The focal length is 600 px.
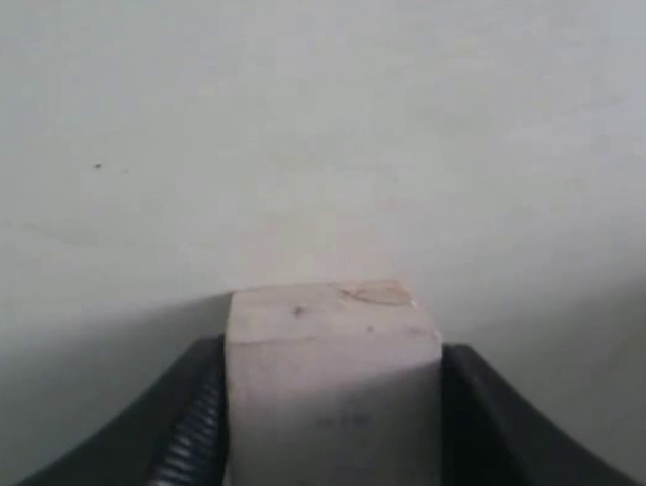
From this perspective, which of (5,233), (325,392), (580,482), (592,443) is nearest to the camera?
(580,482)

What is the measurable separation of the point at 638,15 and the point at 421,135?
60 millimetres

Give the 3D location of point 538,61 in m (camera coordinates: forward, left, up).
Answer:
(0.143, -0.052, 0.043)

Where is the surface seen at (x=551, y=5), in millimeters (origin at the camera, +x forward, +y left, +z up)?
(141, -54, 56)

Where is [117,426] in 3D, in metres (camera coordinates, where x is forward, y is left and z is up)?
(0.085, 0.028, -0.025)

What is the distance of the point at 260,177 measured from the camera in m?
0.14

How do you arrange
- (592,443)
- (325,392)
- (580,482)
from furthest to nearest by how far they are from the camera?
(592,443) > (325,392) > (580,482)

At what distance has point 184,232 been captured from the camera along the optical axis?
141 millimetres

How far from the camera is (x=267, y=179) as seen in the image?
14.1cm

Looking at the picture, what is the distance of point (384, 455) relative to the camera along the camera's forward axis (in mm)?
110

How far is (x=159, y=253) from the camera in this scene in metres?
0.14

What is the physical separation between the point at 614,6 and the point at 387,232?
76mm

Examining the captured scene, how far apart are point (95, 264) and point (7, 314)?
2.2cm

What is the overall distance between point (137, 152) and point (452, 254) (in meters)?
0.08

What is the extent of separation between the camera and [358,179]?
5.64 inches

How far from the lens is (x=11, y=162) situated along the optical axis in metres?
0.14

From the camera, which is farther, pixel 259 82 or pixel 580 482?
pixel 259 82

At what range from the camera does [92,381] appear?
0.474 ft

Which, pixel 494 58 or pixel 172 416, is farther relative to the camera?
pixel 494 58

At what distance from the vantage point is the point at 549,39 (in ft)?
0.47

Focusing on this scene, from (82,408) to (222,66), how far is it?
0.09 meters

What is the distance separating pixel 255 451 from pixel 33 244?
0.07 meters

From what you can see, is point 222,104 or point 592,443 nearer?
point 222,104
